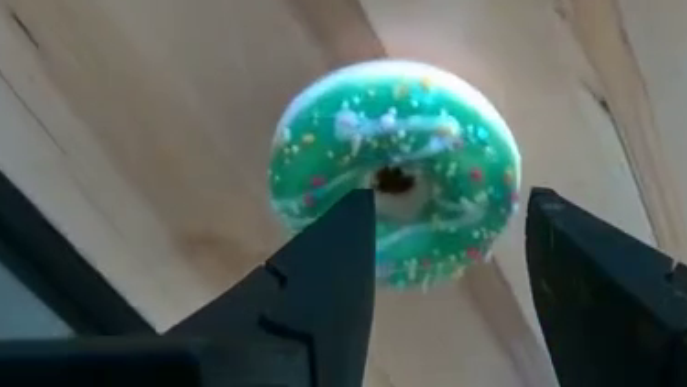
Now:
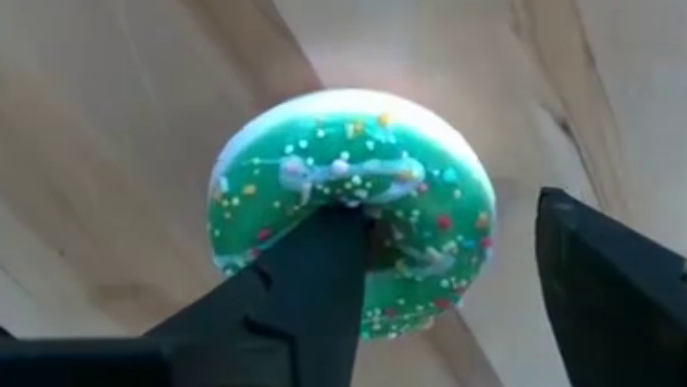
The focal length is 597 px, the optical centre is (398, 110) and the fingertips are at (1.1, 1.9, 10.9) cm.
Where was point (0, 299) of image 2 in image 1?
[100, 249]
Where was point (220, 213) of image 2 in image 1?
[281, 160]
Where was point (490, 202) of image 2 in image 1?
[516, 161]
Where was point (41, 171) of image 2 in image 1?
[141, 127]
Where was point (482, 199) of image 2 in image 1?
[509, 157]
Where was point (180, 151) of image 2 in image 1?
[254, 105]
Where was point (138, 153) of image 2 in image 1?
[220, 108]
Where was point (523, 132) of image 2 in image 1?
[563, 106]
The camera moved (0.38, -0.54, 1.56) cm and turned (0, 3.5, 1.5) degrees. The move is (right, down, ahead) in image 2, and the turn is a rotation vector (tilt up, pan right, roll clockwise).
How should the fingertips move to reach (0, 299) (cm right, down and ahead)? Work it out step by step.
Match in image 1: (100, 249)
Lens distortion: small
Corrected for the turn = (100, 249) rotated by (0, -3.5, -1.5) degrees = (57, 262)
Parallax in x = 57 − 0 = 57 px
Pixels from centre = 57 − 398 = -341 px
Depth = (focal length × move right − pixels from centre × move ahead) ÷ parallax = (597 × 0.38 − (-341) × 1.56) ÷ 57 = (226.86 − (-531.96)) ÷ 57 = 758.82 ÷ 57 = 13.3 cm
Right of the camera ≈ -9.0 cm
Down from the camera ≈ 4.3 cm
From the fingertips = (right, down, depth) − fingertips = (-9.0, 4.3, 13.3) − (1.1, 1.9, 10.9) = (-10.1, 2.4, 2.4) cm
Between the fingers? no
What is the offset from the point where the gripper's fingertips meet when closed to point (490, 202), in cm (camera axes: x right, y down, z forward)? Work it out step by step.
Match in image 1: (516, 161)
Lens distortion: small
Corrected for the turn = (516, 161) rotated by (0, -3.5, -1.5) degrees = (480, 158)
Parallax in y = 158 − 202 = -44 px
Pixels from centre = 158 − 110 = 48 px
Depth = (focal length × move down − pixels from centre × move ahead) ÷ parallax = (597 × (-0.54) − 48 × 1.56) ÷ (-44) = (-322.38 − 74.88) ÷ (-44) = -397.26 ÷ (-44) = 9.0 cm
Right of the camera = (x − centre x) × depth ÷ focal length = (490 − 398) × 9.0 ÷ 597 = 1.4 cm
Down from the camera = (y − centre y) × depth ÷ focal length = (202 − 110) × 9.0 ÷ 597 = 1.4 cm
From the fingertips = (right, down, depth) − fingertips = (1.4, 1.4, 9.0) − (1.1, 1.9, 10.9) = (0.3, -0.5, -1.9) cm
Between the fingers? maybe
